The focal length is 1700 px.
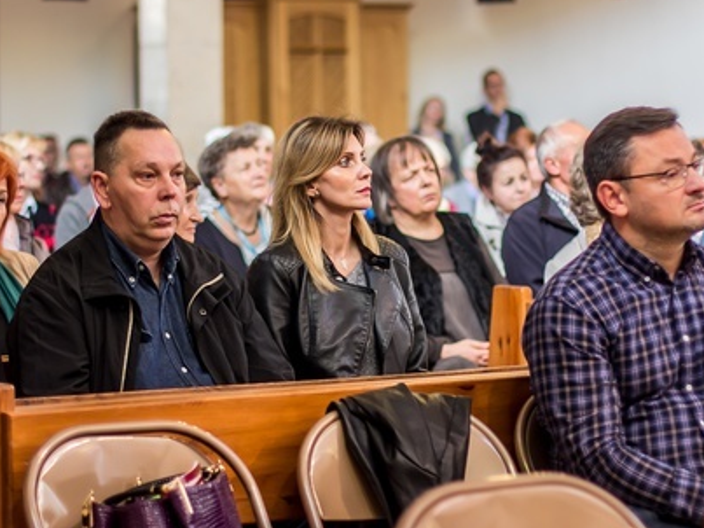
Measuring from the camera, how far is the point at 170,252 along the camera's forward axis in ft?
14.8

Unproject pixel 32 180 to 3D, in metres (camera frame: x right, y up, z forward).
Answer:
(-1.82, 0.47, 9.71)

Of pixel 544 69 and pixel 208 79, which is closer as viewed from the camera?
pixel 208 79

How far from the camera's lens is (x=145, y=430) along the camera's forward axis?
3.62 m

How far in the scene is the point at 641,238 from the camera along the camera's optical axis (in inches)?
159

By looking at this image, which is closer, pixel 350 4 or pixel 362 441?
pixel 362 441

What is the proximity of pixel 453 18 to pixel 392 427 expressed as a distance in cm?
1484

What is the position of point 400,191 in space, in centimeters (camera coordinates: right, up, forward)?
(19, 28, 654)

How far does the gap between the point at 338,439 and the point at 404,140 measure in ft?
9.81

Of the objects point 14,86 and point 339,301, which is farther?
point 14,86

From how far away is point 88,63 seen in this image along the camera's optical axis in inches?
680

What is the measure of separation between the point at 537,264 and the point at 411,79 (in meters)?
11.3

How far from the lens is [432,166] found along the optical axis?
658cm

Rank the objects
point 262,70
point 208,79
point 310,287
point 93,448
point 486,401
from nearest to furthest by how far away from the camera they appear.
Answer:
point 93,448 → point 486,401 → point 310,287 → point 208,79 → point 262,70

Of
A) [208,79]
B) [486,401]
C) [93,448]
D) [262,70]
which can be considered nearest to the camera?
[93,448]

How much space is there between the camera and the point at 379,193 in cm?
665

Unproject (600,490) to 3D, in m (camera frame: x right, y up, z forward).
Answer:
(0.46, -0.42, 3.18)

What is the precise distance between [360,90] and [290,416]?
45.0 feet

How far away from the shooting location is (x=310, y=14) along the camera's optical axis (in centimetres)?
1657

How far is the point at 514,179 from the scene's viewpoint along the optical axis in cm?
882

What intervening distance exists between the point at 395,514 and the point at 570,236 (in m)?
3.40

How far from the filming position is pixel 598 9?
17.8m

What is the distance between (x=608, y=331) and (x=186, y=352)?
3.81 feet
